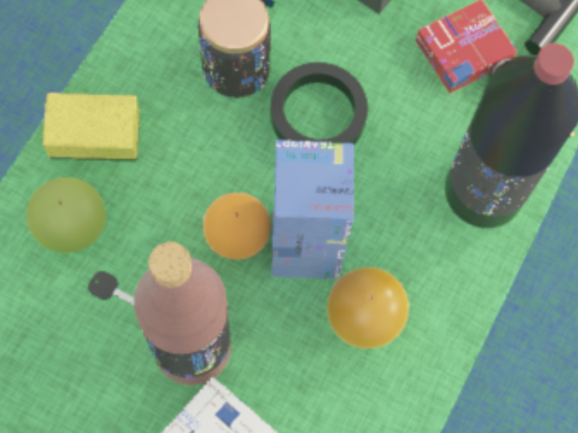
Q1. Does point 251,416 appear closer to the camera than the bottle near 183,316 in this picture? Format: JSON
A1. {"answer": false}

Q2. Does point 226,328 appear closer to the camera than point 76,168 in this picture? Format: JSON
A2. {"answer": true}

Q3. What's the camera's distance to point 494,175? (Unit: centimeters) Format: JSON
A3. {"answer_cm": 104.3}

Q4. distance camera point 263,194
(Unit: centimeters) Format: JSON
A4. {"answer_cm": 118.6}

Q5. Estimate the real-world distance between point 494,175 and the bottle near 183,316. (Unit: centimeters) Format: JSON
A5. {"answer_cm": 32.6}

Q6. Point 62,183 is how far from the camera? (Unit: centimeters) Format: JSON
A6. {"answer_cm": 111.8}

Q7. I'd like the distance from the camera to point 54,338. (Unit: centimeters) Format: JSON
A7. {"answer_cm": 113.3}

